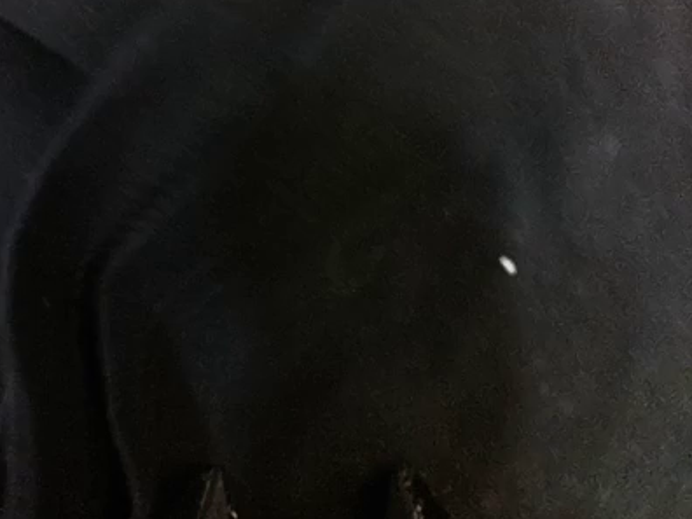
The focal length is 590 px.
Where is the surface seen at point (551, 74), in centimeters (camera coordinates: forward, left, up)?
(9.2, -3.5, 3.0)

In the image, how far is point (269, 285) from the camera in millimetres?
95

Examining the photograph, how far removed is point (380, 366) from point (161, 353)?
0.119ft

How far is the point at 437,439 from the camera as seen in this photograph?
9.7 centimetres

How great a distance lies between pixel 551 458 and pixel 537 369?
0.017 m

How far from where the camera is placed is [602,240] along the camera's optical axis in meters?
0.094

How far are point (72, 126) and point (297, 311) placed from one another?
0.049m

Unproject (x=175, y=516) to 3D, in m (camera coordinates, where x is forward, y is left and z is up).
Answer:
(0.079, 0.024, -0.038)

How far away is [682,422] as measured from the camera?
0.316ft

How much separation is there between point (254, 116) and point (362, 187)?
0.81 inches

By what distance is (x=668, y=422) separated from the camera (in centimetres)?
9.7

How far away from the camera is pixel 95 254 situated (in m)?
0.095

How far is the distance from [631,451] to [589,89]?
65mm

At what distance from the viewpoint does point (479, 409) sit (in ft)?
0.317

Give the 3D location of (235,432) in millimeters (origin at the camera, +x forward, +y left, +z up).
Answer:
(97, 18, -30)

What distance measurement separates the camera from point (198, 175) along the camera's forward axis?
0.304 ft

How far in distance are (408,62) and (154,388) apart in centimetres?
6.9

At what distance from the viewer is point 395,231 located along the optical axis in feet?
0.310
